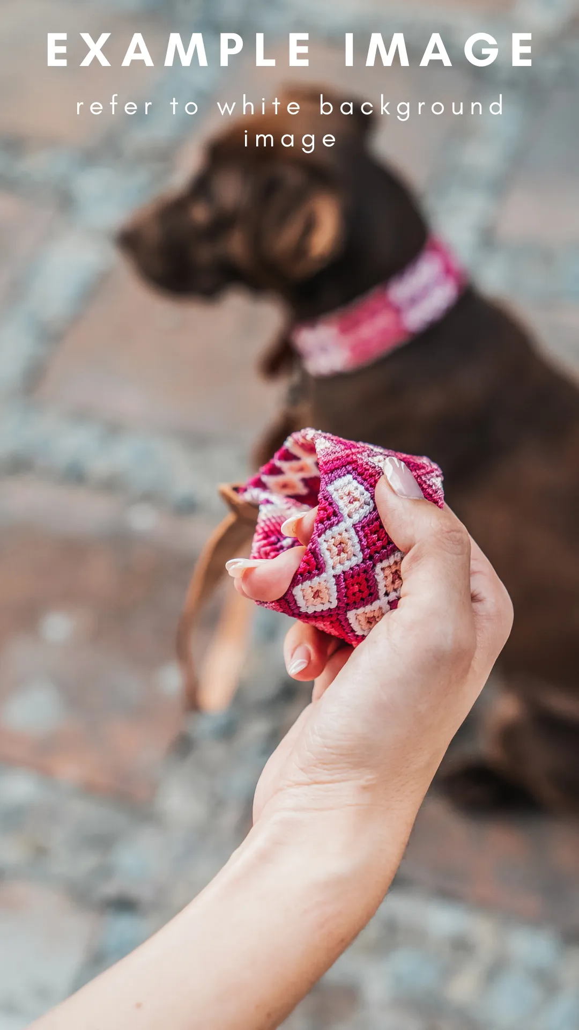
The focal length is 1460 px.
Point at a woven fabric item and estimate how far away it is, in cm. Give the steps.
Pixel: (339, 531)
Endpoints: (320, 433), (354, 645)
Size in the image = √((354 − 320)² + (645 − 433)²) = 215 px
True size ≈ 8.9 cm
Distance from the camera = focal length × true size ÷ size in the image = 1460 × 8.9 ÷ 215 = 60.4 cm
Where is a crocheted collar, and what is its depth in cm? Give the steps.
Pixel: (382, 314)
Endpoints: (304, 363), (459, 267)
Size in the image = √((459 − 304)² + (363 − 267)²) = 182 px
True size ≈ 12.6 cm
Distance from the camera = focal length × true size ÷ size in the image = 1460 × 12.6 ÷ 182 = 101.1 cm
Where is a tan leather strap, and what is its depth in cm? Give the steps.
Pixel: (206, 586)
Endpoints: (192, 708), (237, 485)
Size in the image = √((237 − 192)² + (708 − 485)²) = 227 px
True size ≈ 10.6 cm
Distance from the camera = focal length × true size ÷ size in the image = 1460 × 10.6 ÷ 227 = 68.2 cm
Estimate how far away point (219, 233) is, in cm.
106.5
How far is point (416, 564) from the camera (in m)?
0.59
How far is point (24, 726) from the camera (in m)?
1.17
